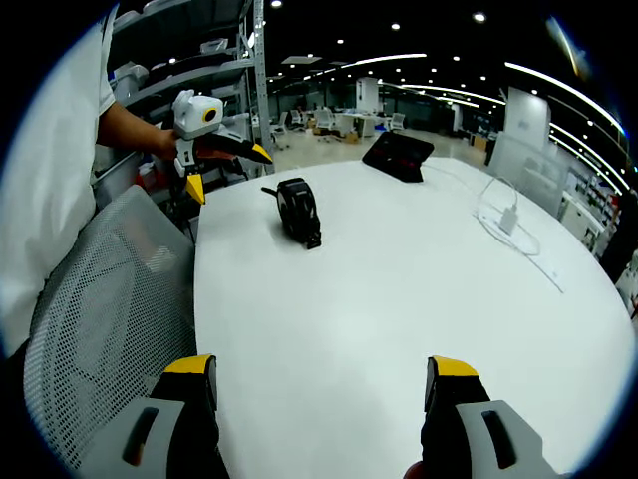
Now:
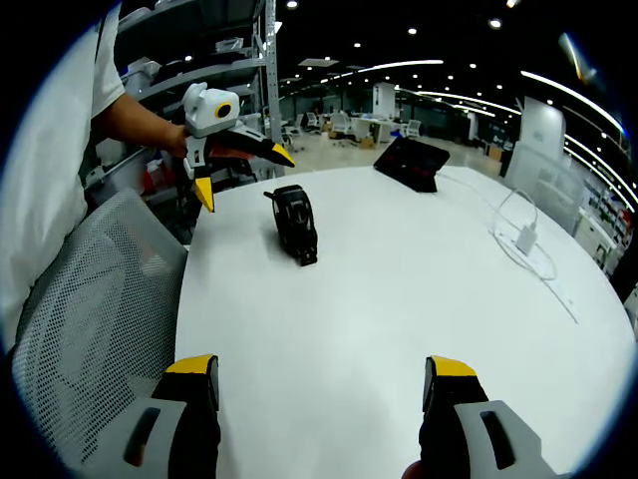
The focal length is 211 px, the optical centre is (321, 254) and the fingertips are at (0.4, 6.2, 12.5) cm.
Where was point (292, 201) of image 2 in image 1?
[297, 191]
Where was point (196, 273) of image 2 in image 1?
[205, 265]
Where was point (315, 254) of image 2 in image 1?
[320, 238]
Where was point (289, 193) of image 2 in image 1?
[293, 184]
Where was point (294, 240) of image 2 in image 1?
[300, 227]
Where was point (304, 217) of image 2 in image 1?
[309, 205]
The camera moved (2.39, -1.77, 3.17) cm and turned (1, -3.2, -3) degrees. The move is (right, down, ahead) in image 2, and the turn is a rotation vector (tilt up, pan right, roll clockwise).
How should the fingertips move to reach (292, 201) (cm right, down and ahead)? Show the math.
In image 1: (297, 191)
Lens distortion: small
With the camera's turn undone = (297, 191) rotated by (-1, 3.2, 3) degrees = (312, 194)
Parallax in x = 312 - 292 = 20 px
Pixels from centre = 312 - 321 = -9 px
Depth = (focal length * move right - pixels from centre * move ahead) / parallax = (211 * 2.39 - (-9) * 3.17) / 20 = (504.29 - (-28.53)) / 20 = 532.82 / 20 = 26.6 cm
Right of the camera: about -3.8 cm
Down from the camera: about -6.9 cm
From the fingertips = (right, down, depth) - fingertips = (-3.8, -6.9, 26.6) - (0.4, 6.2, 12.5) = (-4.2, -13.1, 14.1) cm
Between the fingers? no
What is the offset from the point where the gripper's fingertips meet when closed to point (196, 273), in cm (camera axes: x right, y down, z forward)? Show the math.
In image 1: (205, 265)
Lens distortion: too large to triangulate
Estimated depth: about 27.6 cm
Right of the camera: about -18.6 cm
Down from the camera: about 2.9 cm
From the fingertips = (right, down, depth) - fingertips = (-18.6, 2.9, 27.6) - (0.4, 6.2, 12.5) = (-19.0, -3.3, 15.1) cm
Between the fingers? no
